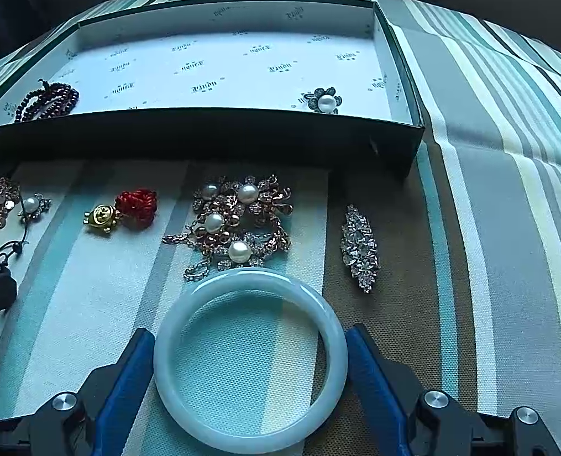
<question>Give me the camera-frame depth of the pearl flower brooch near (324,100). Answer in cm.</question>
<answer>Roughly 18.9cm</answer>
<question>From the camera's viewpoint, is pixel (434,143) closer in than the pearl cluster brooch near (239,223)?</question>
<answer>No</answer>
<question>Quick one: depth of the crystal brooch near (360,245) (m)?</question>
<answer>Roughly 0.139m</answer>
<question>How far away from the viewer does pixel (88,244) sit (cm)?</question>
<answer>Roughly 15.1cm</answer>
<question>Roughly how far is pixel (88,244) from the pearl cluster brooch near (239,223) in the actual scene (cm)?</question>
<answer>Roughly 7.9cm</answer>
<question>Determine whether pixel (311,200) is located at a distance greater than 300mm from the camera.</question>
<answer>No</answer>
